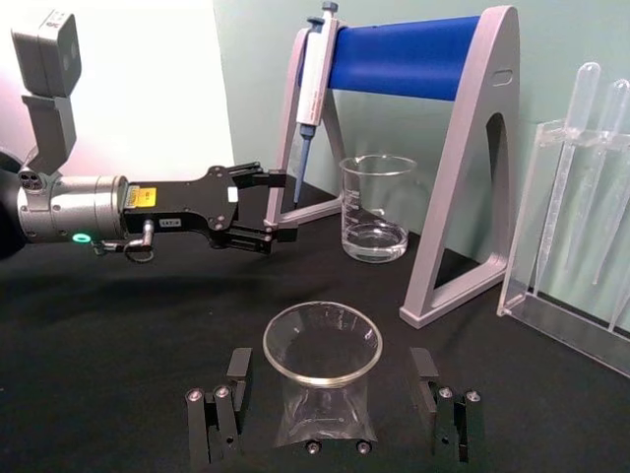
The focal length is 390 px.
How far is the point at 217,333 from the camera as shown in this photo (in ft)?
1.22

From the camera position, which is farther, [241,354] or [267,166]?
[267,166]

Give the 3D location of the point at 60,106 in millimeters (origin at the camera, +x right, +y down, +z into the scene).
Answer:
(-170, -87, 258)

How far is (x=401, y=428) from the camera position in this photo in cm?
27.8

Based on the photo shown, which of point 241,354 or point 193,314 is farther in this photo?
point 193,314

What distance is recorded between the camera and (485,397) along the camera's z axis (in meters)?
0.30

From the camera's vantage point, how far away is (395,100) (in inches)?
21.17

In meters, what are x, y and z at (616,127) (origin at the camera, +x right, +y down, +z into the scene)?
(0.225, -0.081, 0.284)

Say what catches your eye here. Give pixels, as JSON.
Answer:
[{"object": "flask", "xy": [324, 378]}]

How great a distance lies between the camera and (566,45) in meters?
0.34

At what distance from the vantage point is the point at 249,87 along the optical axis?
2.841 ft

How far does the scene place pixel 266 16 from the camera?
0.73 metres

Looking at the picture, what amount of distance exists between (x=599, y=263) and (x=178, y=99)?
2.935ft

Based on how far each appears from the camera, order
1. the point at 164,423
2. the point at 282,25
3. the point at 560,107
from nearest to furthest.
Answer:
1. the point at 164,423
2. the point at 560,107
3. the point at 282,25

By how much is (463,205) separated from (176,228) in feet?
1.12

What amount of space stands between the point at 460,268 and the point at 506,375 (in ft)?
0.58

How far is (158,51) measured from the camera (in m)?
0.87

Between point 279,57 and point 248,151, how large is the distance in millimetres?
283
